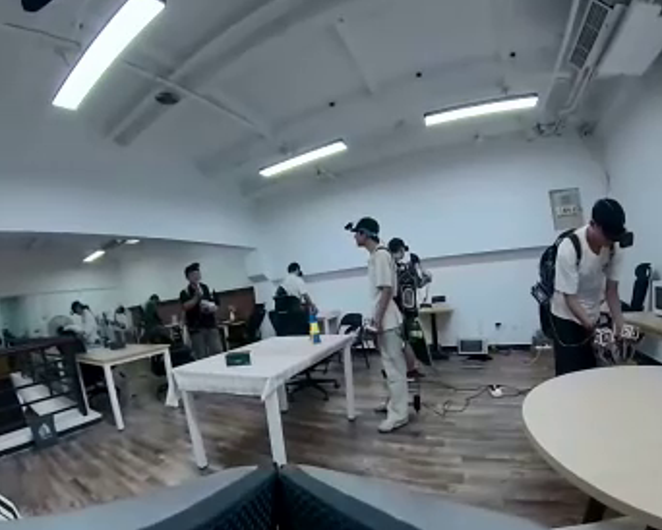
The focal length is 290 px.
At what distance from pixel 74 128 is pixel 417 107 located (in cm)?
464.1

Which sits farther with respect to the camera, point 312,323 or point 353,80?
point 353,80

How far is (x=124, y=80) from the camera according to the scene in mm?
2612

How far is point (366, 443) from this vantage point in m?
2.017

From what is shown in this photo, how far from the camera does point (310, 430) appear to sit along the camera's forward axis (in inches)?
90.38

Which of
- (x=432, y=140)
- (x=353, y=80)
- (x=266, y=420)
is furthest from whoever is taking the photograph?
(x=432, y=140)

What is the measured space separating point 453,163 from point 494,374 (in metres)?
3.428

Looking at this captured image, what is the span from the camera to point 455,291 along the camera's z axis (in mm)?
4937

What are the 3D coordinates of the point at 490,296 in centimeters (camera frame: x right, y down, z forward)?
(269.1, 45.3, 472.0)

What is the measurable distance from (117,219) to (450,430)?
4459 mm

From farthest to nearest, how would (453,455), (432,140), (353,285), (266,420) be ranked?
(353,285), (432,140), (266,420), (453,455)

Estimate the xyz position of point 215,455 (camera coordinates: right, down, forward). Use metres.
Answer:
(-0.884, 1.506, 1.858)

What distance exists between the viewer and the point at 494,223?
470.6 centimetres

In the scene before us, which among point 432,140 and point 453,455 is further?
point 432,140

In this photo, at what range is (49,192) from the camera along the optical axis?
242.3cm

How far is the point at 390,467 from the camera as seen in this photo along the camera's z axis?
1676 millimetres

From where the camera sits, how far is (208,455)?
1843 mm

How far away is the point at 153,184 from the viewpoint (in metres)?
3.901

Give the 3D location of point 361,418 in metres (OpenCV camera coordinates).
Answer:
(0.323, 1.423, 2.498)

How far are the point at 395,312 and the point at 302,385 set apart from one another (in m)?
1.717

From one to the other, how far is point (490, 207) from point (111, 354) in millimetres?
5911

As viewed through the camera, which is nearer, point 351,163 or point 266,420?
point 266,420

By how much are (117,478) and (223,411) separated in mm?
1463
